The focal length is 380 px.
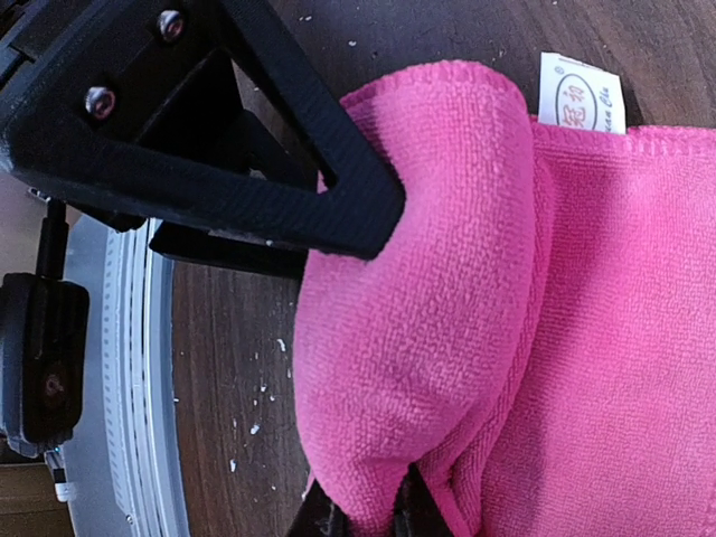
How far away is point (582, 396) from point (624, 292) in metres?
0.028

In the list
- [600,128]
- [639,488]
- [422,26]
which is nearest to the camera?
[639,488]

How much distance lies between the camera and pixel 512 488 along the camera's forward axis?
0.086 meters

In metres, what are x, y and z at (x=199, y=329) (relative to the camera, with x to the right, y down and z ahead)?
(-0.093, 0.036, 0.201)

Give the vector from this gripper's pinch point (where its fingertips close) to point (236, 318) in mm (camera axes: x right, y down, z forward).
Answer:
(-64, -29, 87)

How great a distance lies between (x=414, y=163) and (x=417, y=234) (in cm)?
1.5

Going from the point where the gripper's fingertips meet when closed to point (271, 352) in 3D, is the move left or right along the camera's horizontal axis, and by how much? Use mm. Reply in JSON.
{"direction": "left", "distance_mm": 42}

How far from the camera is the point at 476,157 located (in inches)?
2.64

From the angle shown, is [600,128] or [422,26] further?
[422,26]

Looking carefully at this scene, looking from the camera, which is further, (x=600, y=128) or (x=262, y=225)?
(x=600, y=128)

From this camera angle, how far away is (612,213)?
0.272ft

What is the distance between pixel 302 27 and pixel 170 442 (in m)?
0.274

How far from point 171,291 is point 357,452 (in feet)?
0.674

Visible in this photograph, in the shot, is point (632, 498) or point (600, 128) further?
point (600, 128)

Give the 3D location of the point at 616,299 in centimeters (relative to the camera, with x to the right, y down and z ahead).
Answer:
(6.3, 0.8, 7.9)

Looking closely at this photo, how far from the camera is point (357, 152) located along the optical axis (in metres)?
0.074

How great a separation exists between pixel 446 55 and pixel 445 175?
84 mm

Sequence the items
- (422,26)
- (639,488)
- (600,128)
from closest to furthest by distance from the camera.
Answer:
1. (639,488)
2. (600,128)
3. (422,26)

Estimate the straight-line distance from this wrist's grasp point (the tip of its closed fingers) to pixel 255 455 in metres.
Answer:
0.095

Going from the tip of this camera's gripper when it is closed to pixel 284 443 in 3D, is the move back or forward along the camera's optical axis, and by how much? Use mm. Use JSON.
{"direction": "forward", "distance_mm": 59}

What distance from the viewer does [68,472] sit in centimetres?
48.2

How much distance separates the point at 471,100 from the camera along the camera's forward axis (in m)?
0.068

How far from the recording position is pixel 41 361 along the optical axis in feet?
0.262

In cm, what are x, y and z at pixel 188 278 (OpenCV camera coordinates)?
(-10.6, 0.7, 21.5)

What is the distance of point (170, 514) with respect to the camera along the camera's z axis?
0.217 metres

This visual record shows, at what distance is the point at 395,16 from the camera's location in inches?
5.59

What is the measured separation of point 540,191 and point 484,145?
0.032 metres
